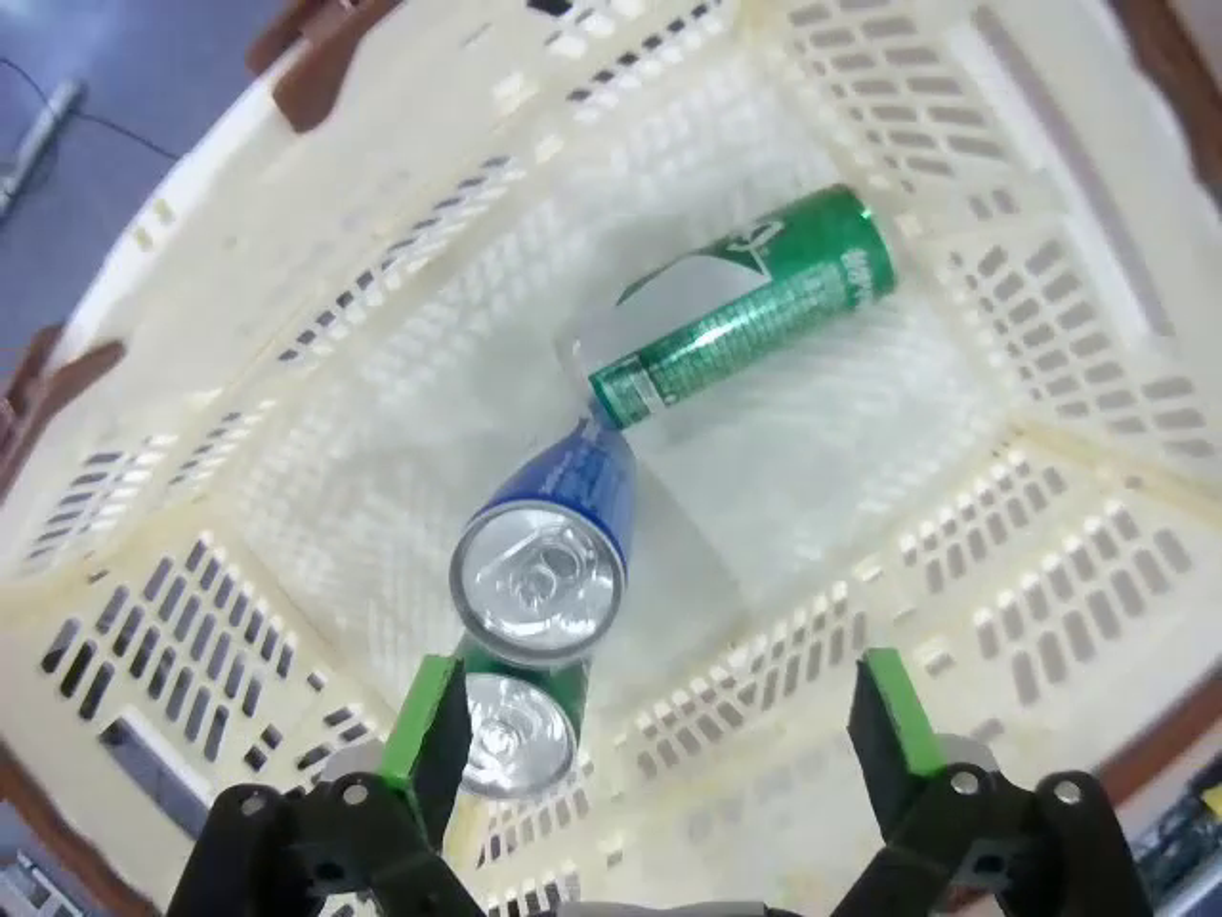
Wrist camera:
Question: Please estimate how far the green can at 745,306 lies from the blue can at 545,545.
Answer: That's roughly 0.122 metres.

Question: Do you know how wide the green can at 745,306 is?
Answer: Something like 0.049 metres.

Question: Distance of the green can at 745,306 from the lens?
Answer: Approximately 0.249 metres.

